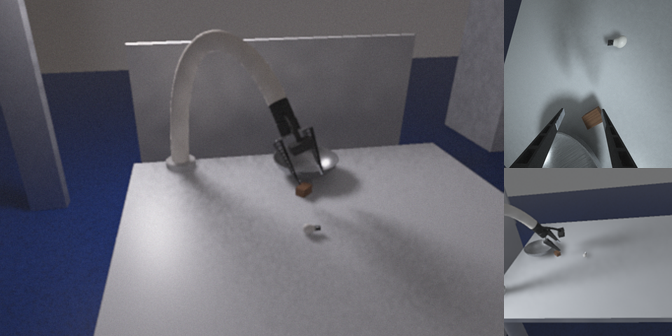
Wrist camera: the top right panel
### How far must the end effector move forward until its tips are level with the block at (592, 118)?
It's 1.2 cm.

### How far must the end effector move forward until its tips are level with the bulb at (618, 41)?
It's 7.8 cm.

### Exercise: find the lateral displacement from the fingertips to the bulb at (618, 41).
7.3 cm to the right, approximately.

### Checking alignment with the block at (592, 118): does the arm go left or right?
Right, as far as I can tell.

